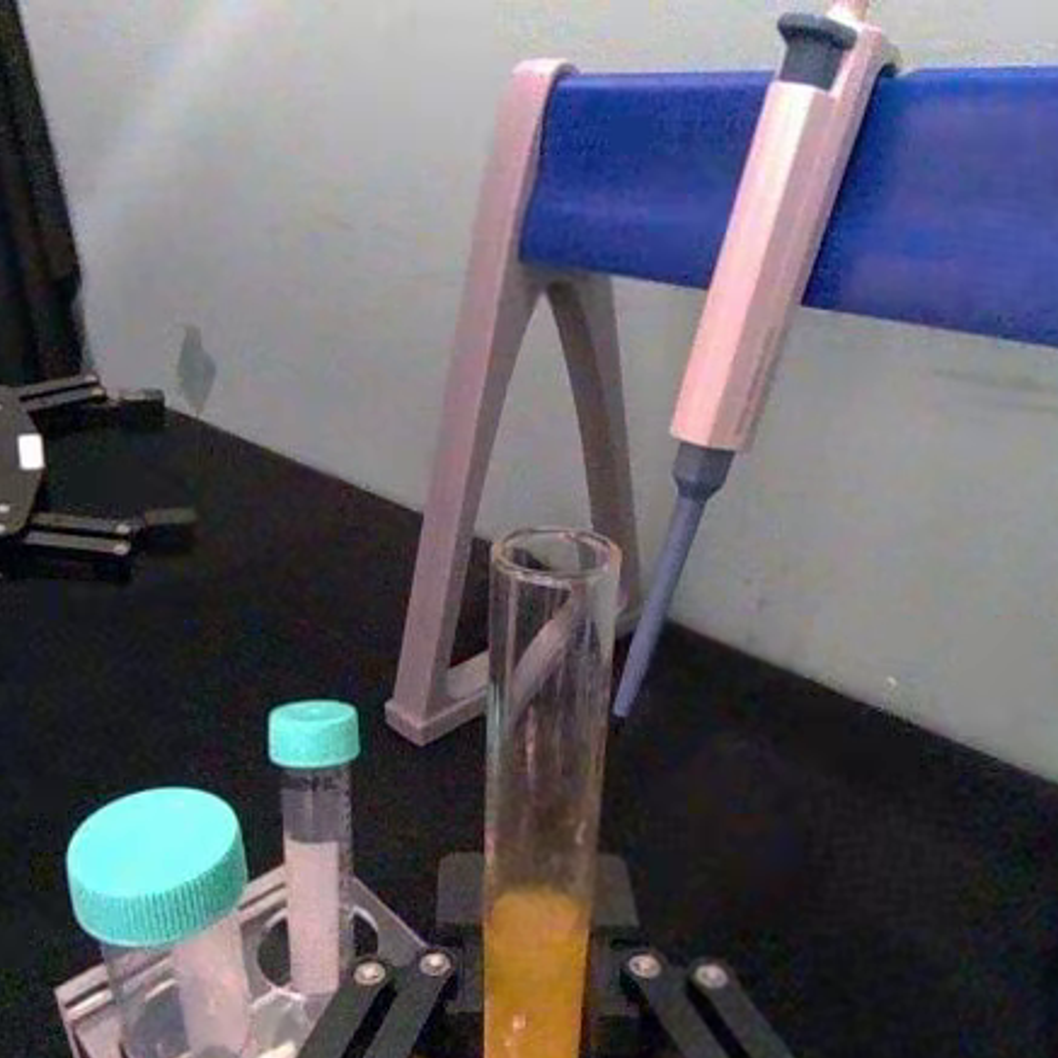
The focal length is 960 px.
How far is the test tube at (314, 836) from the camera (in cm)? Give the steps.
Actual size ~ 7.1 cm
Opposite edges: (314, 700), (314, 993)
Apparent size = 993 - 700 = 293 px
Distance = focal length * actual size / apparent size = 960 * 7.1 / 293 = 23.3 cm
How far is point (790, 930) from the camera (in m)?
0.328
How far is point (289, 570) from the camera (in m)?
0.576
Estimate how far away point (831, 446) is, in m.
0.429
